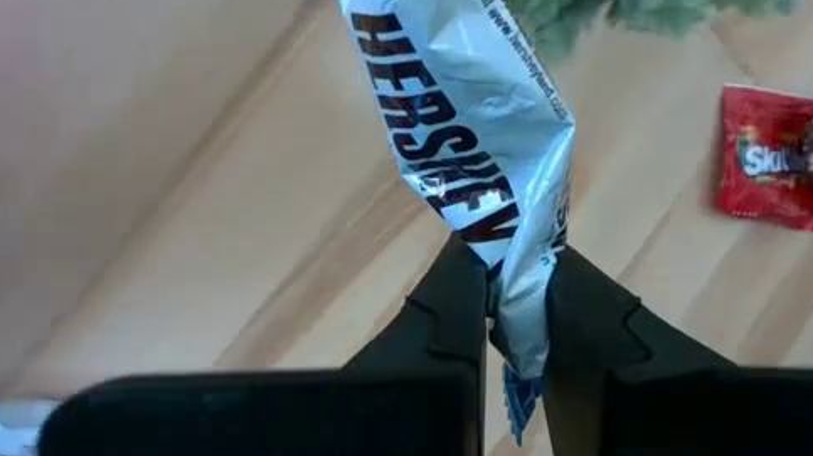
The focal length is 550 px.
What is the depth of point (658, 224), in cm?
26.8
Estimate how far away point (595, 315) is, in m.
0.071
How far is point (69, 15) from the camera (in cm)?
18.3
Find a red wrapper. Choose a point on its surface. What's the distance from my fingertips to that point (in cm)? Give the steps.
Where the fingertips would meet: pixel (509, 258), depth ≈ 11.0 cm
Red wrapper: pixel (766, 190), depth ≈ 27.7 cm
Ahead = object depth − fingertip depth = 27.7 − 11.0 = 16.7 cm
Right of the fingertips ≈ 14.7 cm
Down from the fingertips ≈ -0.5 cm
Distance = √(ahead² + right² + down²) = √(16.7² + 14.7² + (-0.5)²) = 22.3 cm
